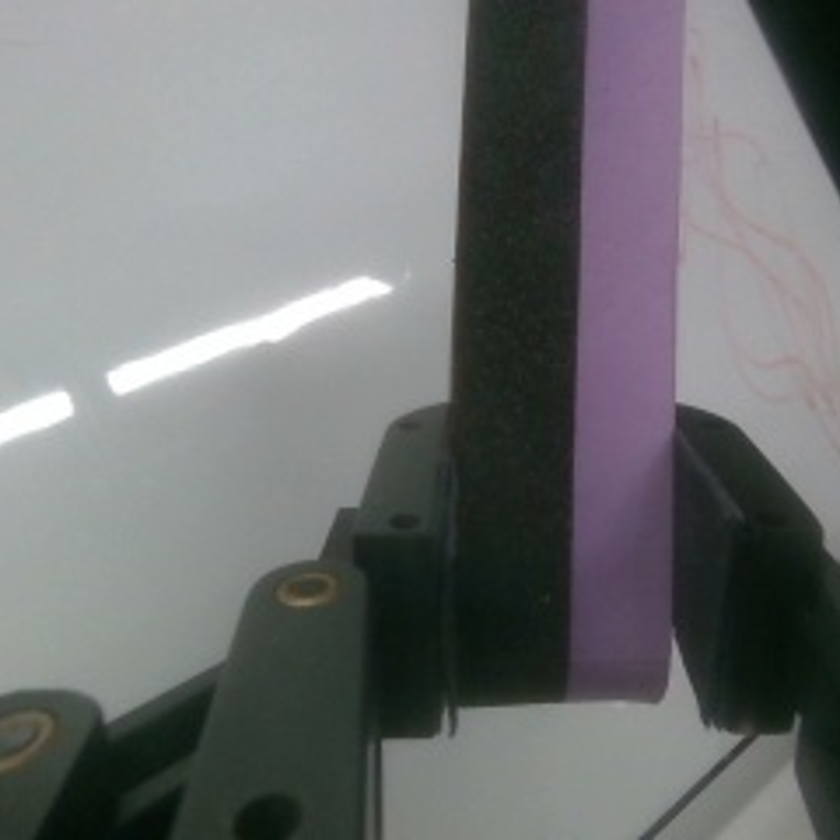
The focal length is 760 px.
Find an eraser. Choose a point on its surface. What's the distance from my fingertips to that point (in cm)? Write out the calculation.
Where the fingertips would meet: at (552, 463), depth ≈ 11.2 cm
Eraser: at (565, 351), depth ≈ 8.8 cm
Ahead = object depth - fingertip depth = 8.8 - 11.2 = -2.4 cm
Right of the fingertips ≈ -0.1 cm
Down from the fingertips ≈ -1.4 cm
Straight-line distance = √(ahead² + right² + down²) = √((-2.4)² + (-0.1)² + (-1.4)²) = 2.8 cm
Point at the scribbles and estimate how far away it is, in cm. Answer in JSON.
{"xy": [775, 299], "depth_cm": 29.8}
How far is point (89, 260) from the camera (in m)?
0.184
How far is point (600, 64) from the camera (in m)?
0.091
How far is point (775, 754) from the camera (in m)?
0.269
